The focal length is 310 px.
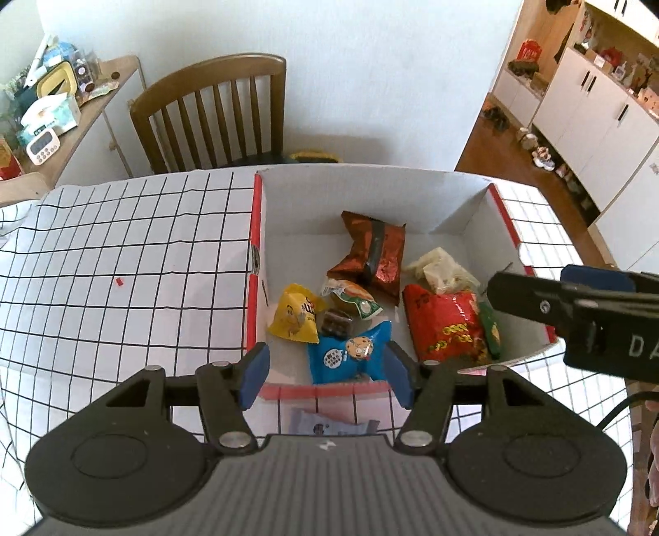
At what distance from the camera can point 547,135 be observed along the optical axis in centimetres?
175.7

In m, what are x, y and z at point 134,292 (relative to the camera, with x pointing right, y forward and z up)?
(-0.241, 0.334, -0.022)

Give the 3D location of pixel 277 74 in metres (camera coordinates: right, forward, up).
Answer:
(-0.137, 0.729, 0.562)

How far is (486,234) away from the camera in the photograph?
0.347 m

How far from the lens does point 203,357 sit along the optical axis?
305 mm

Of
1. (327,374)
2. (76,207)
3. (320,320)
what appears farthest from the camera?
(76,207)

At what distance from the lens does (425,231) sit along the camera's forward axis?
403 mm

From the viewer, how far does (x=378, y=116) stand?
106.0cm

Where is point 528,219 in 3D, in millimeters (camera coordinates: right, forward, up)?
(357, 455, 98)

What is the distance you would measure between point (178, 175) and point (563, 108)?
247.1cm

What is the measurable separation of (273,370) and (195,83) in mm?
751

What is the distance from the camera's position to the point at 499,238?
320 mm

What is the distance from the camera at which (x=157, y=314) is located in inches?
12.72

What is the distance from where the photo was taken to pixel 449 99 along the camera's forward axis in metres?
0.999

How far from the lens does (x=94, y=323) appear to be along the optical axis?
12.06 inches

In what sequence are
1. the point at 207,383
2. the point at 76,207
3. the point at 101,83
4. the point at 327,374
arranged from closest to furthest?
the point at 207,383 → the point at 327,374 → the point at 76,207 → the point at 101,83

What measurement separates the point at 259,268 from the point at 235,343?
0.108m

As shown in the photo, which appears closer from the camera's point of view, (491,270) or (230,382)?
(230,382)

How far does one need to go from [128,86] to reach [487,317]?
1.032 metres

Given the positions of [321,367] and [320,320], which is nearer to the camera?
[321,367]

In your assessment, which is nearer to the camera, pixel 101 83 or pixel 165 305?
pixel 165 305

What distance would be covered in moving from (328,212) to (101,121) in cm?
67.3

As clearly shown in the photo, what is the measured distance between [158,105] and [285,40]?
0.448 metres
